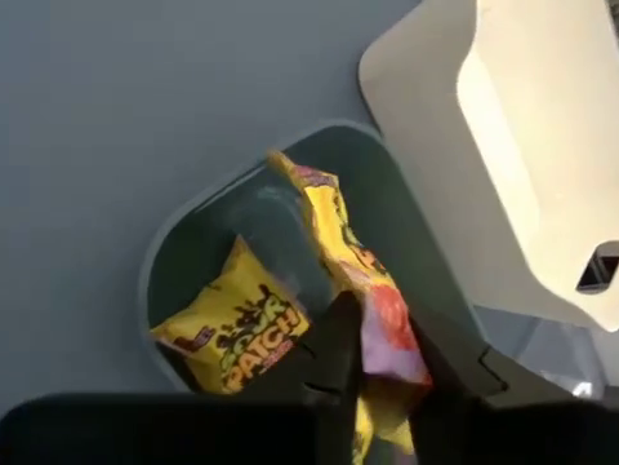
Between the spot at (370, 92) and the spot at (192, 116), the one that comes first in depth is the spot at (192, 116).
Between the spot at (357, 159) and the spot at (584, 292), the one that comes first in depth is the spot at (357, 159).
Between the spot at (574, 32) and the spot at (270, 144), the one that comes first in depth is the spot at (270, 144).
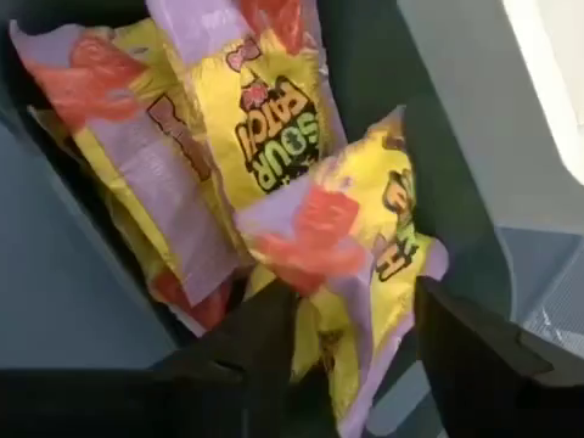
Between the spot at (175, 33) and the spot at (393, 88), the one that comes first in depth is the spot at (175, 33).
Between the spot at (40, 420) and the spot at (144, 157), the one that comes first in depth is the spot at (40, 420).
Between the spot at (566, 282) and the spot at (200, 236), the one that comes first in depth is the spot at (200, 236).
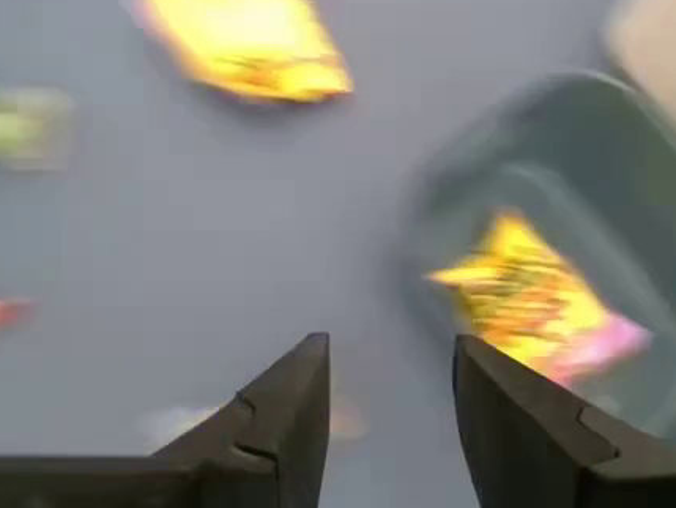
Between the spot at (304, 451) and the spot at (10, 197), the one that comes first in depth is the spot at (304, 451).
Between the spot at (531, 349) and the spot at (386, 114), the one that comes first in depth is the spot at (531, 349).
